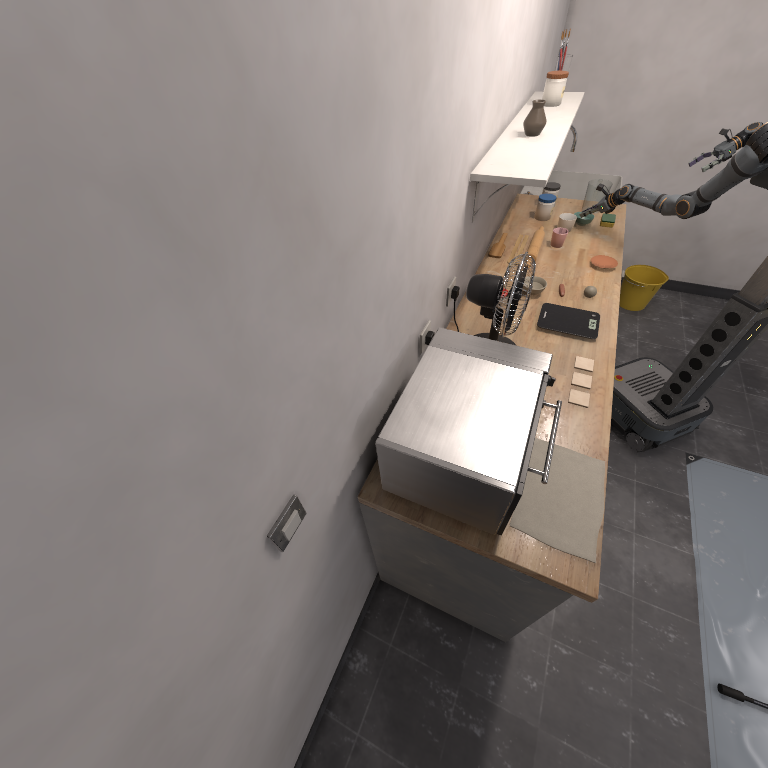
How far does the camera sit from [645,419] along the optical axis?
1.895 meters

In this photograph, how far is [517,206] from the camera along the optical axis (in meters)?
2.170

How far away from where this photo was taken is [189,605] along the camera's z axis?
0.499m

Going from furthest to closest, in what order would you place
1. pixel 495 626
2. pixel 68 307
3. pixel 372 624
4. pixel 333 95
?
pixel 372 624, pixel 495 626, pixel 333 95, pixel 68 307

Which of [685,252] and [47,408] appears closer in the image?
[47,408]

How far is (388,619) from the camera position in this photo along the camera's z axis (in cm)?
158.8

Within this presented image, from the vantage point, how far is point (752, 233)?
2525 millimetres

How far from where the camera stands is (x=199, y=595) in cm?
51.3

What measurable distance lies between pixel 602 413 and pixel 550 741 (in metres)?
1.216

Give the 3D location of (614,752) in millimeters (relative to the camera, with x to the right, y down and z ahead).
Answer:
(818, 1307, 1279)

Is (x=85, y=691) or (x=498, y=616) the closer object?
(x=85, y=691)

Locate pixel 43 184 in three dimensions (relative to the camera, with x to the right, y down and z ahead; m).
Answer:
(-0.228, -0.133, 0.241)

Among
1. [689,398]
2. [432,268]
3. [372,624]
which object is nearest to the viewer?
[432,268]

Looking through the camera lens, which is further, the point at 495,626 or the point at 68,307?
the point at 495,626

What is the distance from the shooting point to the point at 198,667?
56.0cm

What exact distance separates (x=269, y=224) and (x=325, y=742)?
5.839ft

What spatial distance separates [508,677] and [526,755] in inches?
8.54

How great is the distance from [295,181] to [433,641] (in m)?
1.748

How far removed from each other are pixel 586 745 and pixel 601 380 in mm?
1312

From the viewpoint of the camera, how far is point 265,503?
1.984ft

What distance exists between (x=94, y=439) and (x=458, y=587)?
1.226 meters

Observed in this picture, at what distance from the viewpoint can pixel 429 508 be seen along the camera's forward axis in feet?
3.148

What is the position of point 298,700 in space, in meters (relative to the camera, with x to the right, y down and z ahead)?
(-0.256, 0.948, 1.080)
